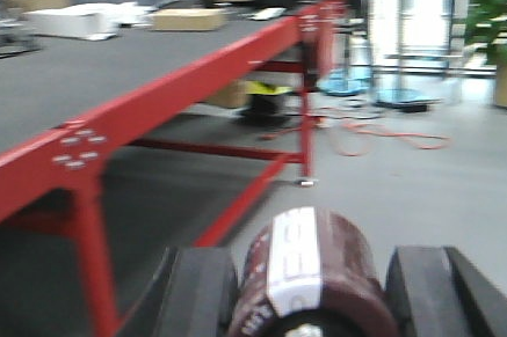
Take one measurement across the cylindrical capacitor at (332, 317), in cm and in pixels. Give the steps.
Physical size ≈ 2.8 cm
Edges: (231, 317), (395, 317)
Size in pixels = 395 - 231 = 164 px
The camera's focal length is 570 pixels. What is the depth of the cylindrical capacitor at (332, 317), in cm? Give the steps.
Distance from the camera = focal length * physical size / size in pixels = 570 * 2.8 / 164 = 9.7 cm
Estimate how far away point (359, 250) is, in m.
0.115
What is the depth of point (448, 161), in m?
2.693
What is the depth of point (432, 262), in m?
0.110
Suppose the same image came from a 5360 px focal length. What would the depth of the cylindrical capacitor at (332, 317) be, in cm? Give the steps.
Distance from the camera = focal length * physical size / size in pixels = 5360 * 2.8 / 164 = 91.5 cm
